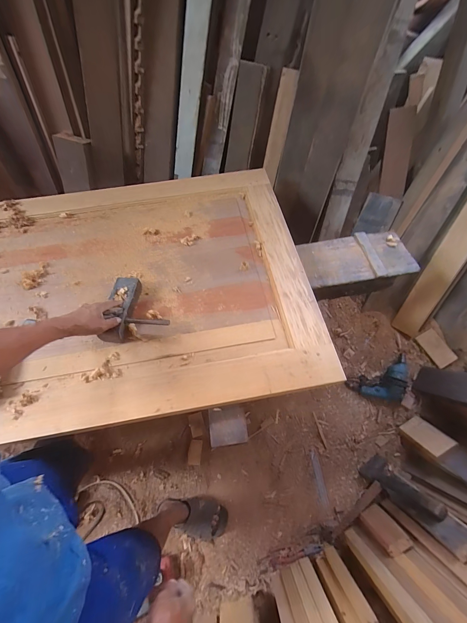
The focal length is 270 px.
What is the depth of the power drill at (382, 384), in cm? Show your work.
Edges: (346, 381), (408, 381)
Real span ≈ 27.7 cm
Apparent span = 408 - 346 = 62 px
Distance from the camera = focal length · real span / apparent span = 270 · 27.7 / 62 = 120.6 cm
